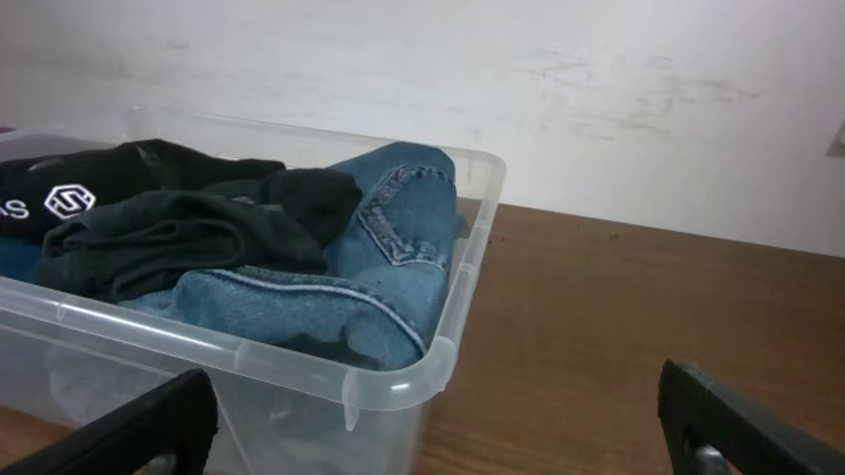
What's the planar correction from the current tool axis to the container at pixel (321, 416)? Go 4.0 centimeters to the left and 7.0 centimeters down.
Sideways move to line up with the denim at pixel (362, 309), please. Best guess: 2.2 centimeters to the left.
how much do we shift the wrist sideways to center the fingers on the black garment at pixel (122, 251) Probably 12.9 centimeters to the left.
Along the gripper's pointing direction, how far is the fingertip plane from the black garment at pixel (122, 251)? I'd say 9.2 centimeters.
How far must the end effector move forward until its tips are level with the container? It's 5.7 centimeters.
Checking: how far is the denim at pixel (362, 309) from my camera right now? Close to 16.9 centimeters.
